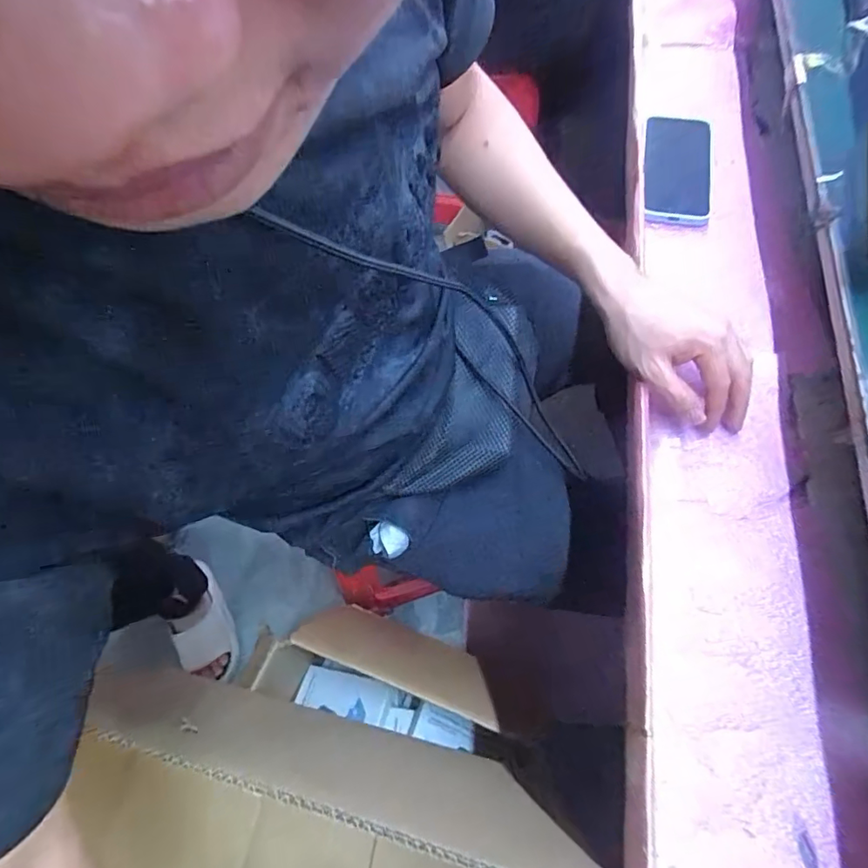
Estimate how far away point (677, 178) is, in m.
0.594
